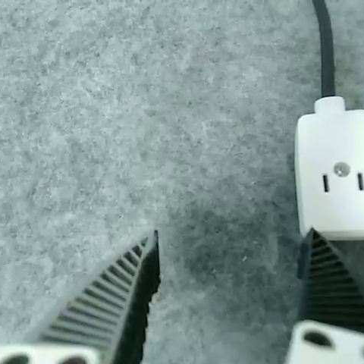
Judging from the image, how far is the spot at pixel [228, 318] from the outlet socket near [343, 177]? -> A straight line from the spot at pixel [228, 318] to the outlet socket near [343, 177] would be 7.0 cm long.
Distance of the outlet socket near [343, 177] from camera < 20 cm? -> yes
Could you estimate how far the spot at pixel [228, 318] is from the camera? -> The spot at pixel [228, 318] lies at roughly 13.5 cm from the camera.
